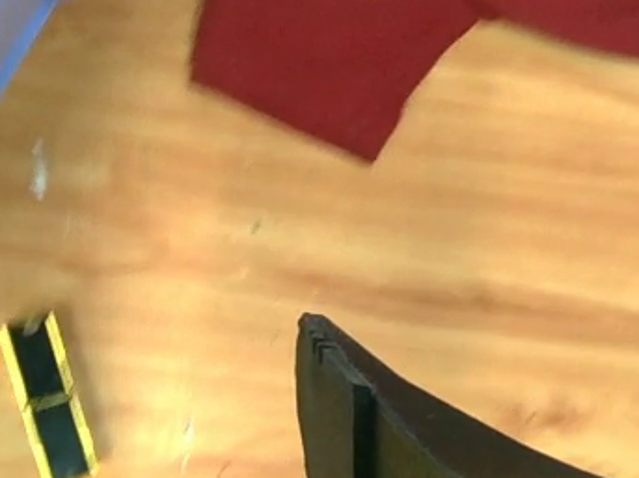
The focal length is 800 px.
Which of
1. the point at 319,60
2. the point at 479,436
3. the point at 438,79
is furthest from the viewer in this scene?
the point at 438,79

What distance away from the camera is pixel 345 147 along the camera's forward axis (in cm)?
40.7

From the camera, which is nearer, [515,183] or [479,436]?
[479,436]

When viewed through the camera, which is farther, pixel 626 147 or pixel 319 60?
pixel 626 147

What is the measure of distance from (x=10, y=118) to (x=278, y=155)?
131mm

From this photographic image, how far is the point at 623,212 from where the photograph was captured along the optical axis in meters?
0.459

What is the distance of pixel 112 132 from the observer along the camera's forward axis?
0.374 meters

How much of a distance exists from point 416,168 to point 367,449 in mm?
336

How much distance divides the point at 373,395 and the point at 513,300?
1.122ft

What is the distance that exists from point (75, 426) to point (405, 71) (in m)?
0.236

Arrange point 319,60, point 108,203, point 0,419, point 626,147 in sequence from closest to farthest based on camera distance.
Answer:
point 0,419, point 108,203, point 319,60, point 626,147

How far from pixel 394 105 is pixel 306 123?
46 mm

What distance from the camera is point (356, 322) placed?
0.406 metres

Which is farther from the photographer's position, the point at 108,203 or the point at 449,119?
the point at 449,119

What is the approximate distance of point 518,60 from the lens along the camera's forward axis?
0.448 meters

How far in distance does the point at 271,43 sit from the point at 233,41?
1.9 centimetres

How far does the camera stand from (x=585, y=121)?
45.7cm

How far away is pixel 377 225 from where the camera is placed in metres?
0.414

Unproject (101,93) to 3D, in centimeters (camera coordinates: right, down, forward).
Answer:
(-10.5, -7.0, 37.4)

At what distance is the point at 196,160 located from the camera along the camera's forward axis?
1.267ft

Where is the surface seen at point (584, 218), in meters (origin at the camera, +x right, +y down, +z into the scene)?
(0.136, -0.011, 0.451)

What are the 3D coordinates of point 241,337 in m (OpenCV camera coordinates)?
(-0.039, 0.047, 0.386)

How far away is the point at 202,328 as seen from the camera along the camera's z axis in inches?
14.96
